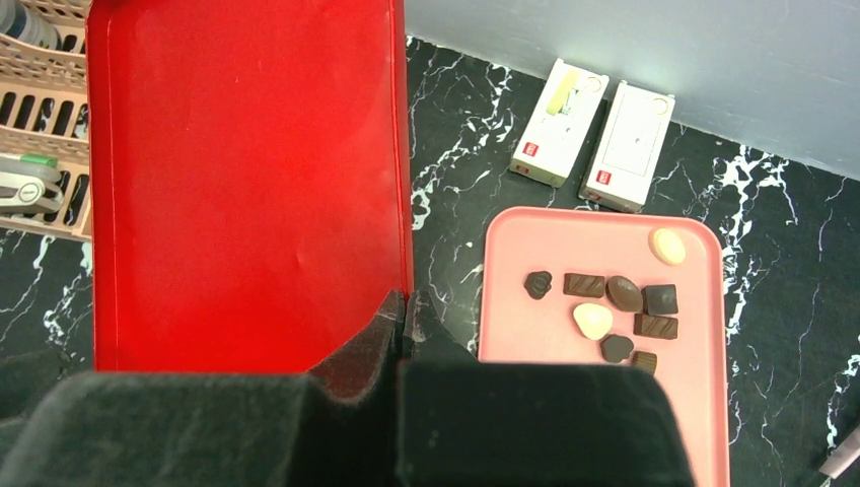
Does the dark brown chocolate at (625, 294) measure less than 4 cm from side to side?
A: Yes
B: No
A
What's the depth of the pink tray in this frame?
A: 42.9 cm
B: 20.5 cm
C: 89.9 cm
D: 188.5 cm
A
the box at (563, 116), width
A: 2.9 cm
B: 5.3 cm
B
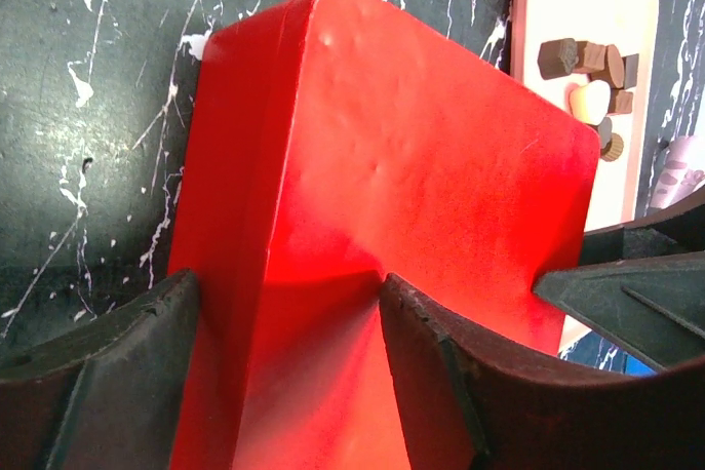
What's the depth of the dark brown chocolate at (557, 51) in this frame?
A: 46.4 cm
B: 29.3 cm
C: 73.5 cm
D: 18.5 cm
B
